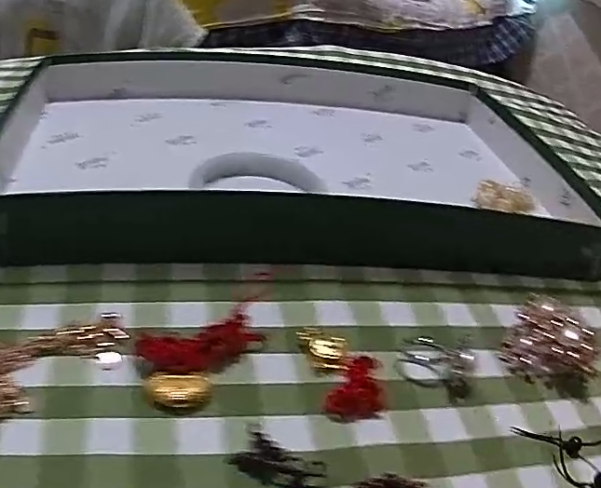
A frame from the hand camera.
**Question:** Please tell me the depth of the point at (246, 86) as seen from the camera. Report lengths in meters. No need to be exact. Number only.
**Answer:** 0.41

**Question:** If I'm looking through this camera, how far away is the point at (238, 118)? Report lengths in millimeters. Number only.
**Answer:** 386

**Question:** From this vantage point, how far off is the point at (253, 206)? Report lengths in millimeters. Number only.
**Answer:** 231

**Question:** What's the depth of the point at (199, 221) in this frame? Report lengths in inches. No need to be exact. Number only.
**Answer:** 9

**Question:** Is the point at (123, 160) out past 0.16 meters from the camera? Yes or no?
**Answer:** Yes.

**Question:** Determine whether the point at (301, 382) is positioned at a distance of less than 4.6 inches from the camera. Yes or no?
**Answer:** No.

